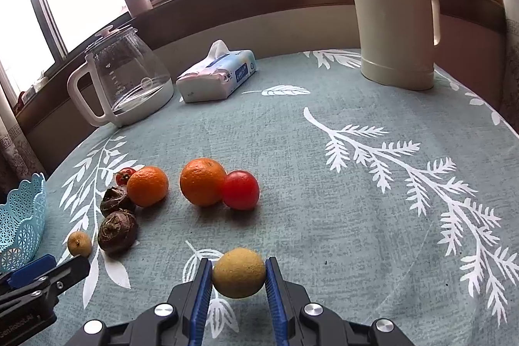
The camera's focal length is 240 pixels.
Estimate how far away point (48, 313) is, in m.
0.092
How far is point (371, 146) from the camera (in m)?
0.183
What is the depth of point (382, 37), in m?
0.218
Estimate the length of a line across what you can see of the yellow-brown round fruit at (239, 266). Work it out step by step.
True size ≈ 2.6 cm
Opposite edges: (239, 247), (239, 298)
Size in the image = 298 − 247 = 51 px
